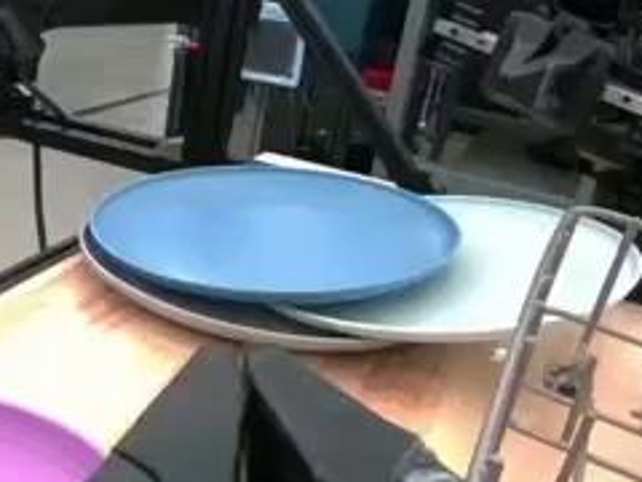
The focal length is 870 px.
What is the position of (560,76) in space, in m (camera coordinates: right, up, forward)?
(0.145, 0.104, 0.580)

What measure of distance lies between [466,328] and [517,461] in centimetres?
7.7

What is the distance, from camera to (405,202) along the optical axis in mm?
634

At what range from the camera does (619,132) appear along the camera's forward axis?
23.77 inches

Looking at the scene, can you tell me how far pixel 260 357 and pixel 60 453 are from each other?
1.014 ft

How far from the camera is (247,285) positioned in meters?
0.531

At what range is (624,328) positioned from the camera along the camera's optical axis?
68.9cm

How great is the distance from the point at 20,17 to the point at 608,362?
61.2 cm

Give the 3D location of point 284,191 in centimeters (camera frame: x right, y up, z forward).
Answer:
(-3.1, 3.8, 66.6)

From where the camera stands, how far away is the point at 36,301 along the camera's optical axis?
53.0cm

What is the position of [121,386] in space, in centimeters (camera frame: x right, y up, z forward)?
(-10.9, -7.9, 45.8)

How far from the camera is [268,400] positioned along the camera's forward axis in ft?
0.293

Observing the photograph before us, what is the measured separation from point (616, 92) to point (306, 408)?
1.806 feet

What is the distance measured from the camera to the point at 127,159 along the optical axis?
84.5 centimetres

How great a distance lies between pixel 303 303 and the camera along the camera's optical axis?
49.9cm

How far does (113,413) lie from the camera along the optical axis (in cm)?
43.2
